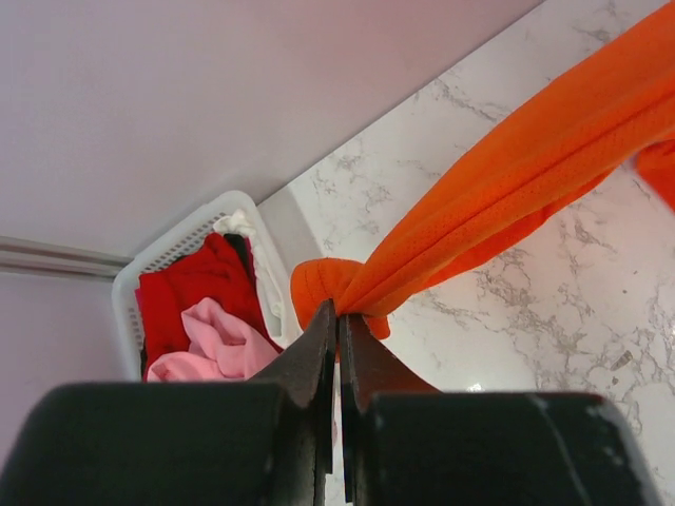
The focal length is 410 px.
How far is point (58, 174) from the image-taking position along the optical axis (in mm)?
421

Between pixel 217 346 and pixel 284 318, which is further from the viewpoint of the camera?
pixel 217 346

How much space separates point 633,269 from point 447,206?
424mm

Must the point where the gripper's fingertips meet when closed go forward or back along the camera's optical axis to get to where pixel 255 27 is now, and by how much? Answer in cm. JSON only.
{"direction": "forward", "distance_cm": 22.5}

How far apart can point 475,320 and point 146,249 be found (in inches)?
17.64

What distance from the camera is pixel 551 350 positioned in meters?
0.449

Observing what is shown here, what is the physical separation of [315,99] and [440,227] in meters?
0.428

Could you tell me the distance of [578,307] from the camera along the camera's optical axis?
0.444 m

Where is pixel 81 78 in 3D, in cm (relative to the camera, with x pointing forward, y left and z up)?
(34.4, 22.0, 14.8)

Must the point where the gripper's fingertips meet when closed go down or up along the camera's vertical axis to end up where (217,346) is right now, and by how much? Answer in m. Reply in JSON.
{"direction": "down", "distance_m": 0.087}

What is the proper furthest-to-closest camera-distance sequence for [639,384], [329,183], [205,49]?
1. [329,183]
2. [639,384]
3. [205,49]

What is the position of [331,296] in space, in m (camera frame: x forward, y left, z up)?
(0.144, 0.004, -0.015)

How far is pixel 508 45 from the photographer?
1.699ft

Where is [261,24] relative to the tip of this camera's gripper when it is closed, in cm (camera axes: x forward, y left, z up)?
(22.4, 7.3, 22.8)

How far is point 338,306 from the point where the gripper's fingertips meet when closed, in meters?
0.019

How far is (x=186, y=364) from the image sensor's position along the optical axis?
48.2 cm

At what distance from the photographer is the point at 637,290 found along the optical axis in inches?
16.72

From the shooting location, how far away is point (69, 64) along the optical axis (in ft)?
1.081

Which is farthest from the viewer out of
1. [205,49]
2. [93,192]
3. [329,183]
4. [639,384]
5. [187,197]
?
[329,183]

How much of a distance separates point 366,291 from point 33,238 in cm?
52.7

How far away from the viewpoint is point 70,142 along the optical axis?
39.3cm

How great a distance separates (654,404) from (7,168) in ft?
2.192

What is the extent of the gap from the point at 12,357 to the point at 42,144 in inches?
9.15

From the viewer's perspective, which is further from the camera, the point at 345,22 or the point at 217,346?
the point at 217,346

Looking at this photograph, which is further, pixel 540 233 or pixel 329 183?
pixel 329 183

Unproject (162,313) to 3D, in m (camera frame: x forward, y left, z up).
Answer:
(0.539, 0.236, -0.078)

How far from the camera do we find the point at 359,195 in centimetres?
57.1
